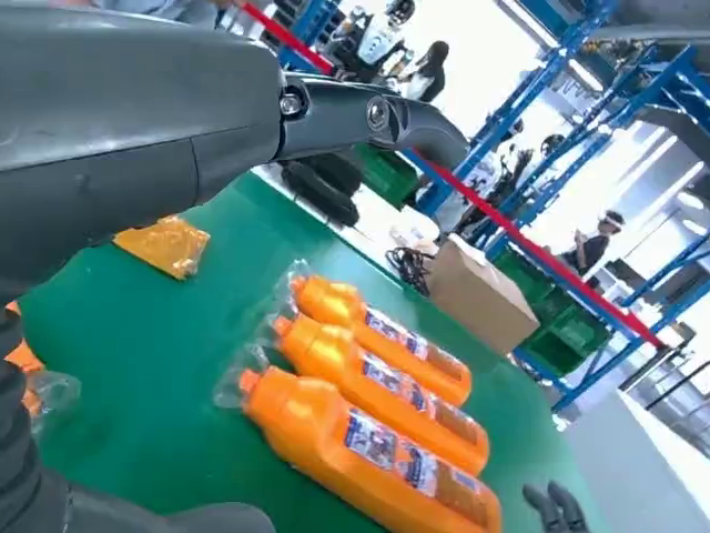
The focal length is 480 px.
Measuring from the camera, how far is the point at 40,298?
1.171 ft

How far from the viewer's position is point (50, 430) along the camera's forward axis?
0.943 ft

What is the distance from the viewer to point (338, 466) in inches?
14.31

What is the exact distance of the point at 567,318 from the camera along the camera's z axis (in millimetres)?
2652

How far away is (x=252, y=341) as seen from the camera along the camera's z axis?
485 millimetres

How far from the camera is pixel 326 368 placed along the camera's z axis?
1.487ft

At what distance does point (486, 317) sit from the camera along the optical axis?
93.8cm

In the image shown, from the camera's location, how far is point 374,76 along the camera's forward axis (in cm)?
343.9
